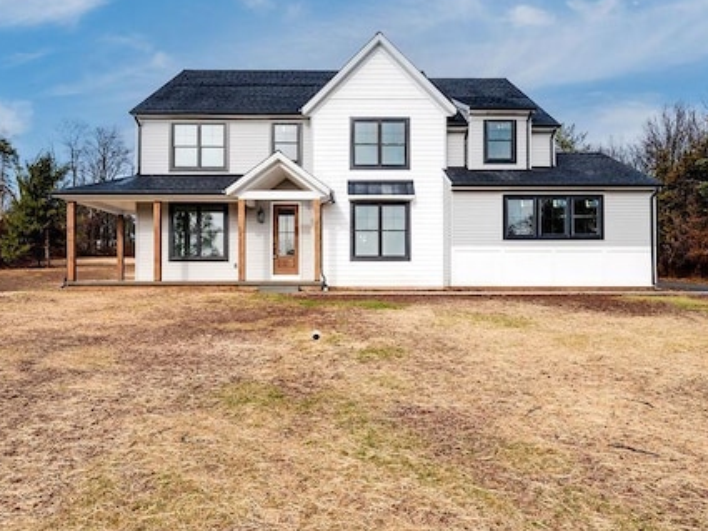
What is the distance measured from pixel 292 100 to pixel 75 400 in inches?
641

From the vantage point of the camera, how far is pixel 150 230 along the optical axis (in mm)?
18421

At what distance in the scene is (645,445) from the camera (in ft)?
13.7

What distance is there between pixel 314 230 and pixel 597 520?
14777mm

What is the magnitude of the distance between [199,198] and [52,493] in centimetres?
1477

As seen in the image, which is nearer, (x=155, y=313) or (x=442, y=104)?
(x=155, y=313)

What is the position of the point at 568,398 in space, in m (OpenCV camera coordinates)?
(2.33, 1.45, 5.43)

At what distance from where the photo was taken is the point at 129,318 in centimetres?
1081

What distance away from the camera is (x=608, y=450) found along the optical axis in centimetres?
408

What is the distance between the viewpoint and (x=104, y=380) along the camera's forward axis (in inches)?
237

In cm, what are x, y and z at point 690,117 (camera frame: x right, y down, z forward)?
(2383, -1049, 3594)

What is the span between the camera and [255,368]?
6631 mm

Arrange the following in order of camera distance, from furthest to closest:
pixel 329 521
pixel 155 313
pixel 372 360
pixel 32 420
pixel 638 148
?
1. pixel 638 148
2. pixel 155 313
3. pixel 372 360
4. pixel 32 420
5. pixel 329 521

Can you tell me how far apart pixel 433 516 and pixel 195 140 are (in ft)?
59.6

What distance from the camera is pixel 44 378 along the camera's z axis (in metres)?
6.07

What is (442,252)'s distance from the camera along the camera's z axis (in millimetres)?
17723

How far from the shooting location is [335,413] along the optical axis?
487 cm

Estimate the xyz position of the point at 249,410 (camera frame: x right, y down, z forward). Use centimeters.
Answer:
(-105, 144, 494)

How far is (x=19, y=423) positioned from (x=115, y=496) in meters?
2.06

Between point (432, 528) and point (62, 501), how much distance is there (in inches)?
90.5

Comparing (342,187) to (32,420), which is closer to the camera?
(32,420)

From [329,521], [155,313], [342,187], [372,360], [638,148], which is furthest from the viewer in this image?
[638,148]

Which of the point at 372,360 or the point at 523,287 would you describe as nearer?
the point at 372,360
